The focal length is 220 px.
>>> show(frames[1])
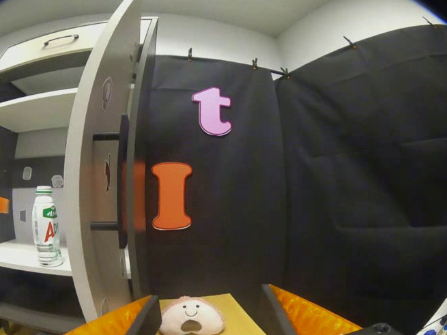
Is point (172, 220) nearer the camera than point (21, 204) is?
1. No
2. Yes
1
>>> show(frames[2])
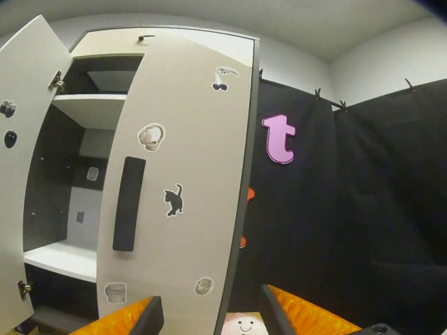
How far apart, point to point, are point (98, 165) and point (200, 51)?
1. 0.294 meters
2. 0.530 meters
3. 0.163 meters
2
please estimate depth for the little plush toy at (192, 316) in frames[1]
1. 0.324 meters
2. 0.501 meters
2
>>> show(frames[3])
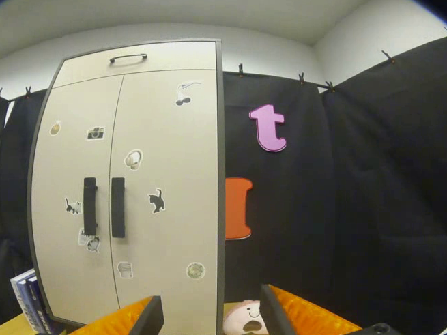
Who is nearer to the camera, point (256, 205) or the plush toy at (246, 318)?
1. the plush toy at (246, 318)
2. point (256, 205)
1
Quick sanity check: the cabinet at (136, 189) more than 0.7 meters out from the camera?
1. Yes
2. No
2
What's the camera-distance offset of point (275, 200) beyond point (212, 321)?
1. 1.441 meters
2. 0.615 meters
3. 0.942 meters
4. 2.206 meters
2
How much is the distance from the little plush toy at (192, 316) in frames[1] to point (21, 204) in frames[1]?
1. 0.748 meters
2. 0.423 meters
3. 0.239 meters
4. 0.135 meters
1
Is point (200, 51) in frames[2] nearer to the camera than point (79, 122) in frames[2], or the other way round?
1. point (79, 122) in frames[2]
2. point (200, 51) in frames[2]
2
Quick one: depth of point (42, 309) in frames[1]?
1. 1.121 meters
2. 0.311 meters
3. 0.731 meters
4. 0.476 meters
2
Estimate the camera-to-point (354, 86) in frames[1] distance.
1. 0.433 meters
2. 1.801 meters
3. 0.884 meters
3
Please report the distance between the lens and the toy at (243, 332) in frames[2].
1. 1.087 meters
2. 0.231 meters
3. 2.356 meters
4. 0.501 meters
4
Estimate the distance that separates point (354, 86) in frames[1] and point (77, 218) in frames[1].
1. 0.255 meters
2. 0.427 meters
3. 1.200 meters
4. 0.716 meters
3
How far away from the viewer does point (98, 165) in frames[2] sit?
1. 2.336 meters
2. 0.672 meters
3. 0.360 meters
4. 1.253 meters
2
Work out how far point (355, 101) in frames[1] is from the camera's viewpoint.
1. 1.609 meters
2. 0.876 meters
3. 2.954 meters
2
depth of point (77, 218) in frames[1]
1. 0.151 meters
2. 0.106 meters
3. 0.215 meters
1
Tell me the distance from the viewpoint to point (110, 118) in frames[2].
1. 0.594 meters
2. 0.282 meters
1
